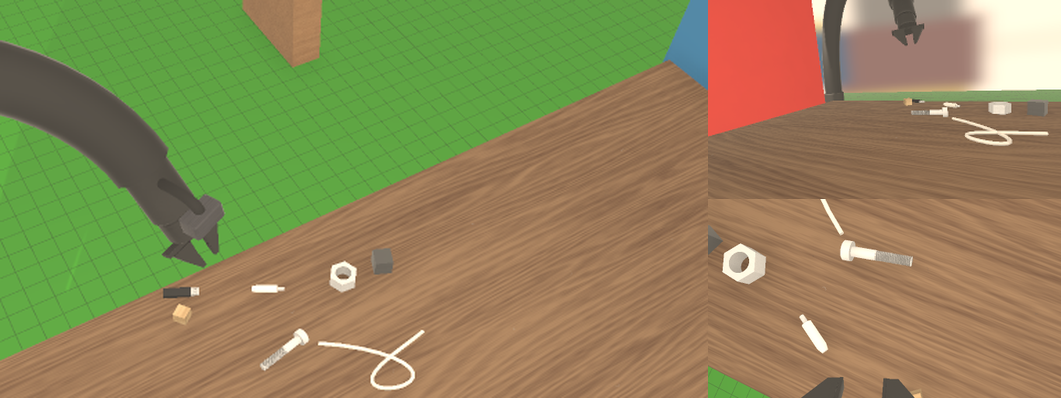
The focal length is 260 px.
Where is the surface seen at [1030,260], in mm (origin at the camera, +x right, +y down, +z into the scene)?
(160, -42, 281)

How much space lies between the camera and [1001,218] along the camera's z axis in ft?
0.951

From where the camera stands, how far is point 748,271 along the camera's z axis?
1.012ft

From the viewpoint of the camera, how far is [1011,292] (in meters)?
0.281

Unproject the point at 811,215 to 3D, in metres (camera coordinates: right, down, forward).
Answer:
(-0.089, -0.101, 0.326)

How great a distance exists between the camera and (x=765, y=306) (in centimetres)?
32.3

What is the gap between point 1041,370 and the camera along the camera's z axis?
0.268 m

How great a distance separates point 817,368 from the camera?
1.003ft

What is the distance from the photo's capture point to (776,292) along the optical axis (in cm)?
32.3

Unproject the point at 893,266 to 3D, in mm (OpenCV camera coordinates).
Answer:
(10, -37, 304)

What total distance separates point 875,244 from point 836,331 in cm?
10.9

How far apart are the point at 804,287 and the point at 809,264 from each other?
0.027 m

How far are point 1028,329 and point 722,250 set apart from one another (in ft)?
1.222

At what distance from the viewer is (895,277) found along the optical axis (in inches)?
11.89

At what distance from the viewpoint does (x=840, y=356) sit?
303 millimetres
